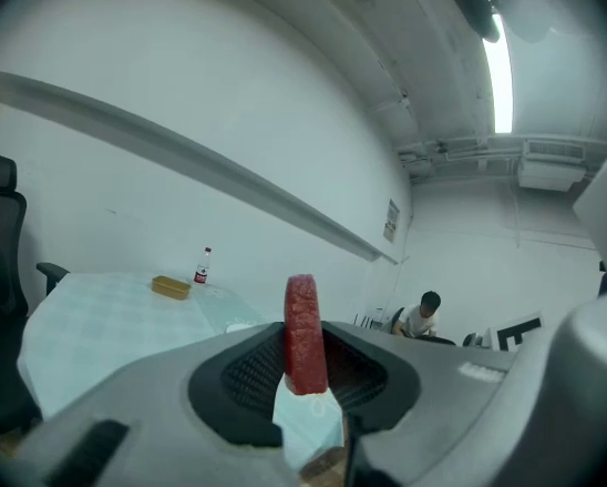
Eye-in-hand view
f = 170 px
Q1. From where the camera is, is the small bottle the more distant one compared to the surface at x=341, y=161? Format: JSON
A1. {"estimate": false}

